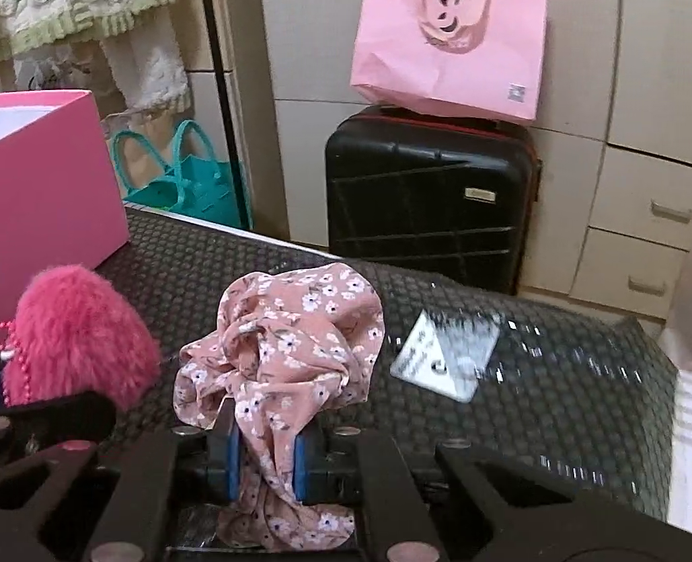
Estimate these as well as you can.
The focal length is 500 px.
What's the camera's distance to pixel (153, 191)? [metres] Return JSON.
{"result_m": 1.068}
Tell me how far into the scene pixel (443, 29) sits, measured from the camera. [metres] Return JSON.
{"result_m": 0.737}
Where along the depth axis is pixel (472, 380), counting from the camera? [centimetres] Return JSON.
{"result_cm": 21.5}
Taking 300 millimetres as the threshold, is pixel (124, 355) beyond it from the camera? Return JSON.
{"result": false}
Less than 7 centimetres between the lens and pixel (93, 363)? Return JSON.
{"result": false}
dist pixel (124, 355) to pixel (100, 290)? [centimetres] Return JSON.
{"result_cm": 2.4}
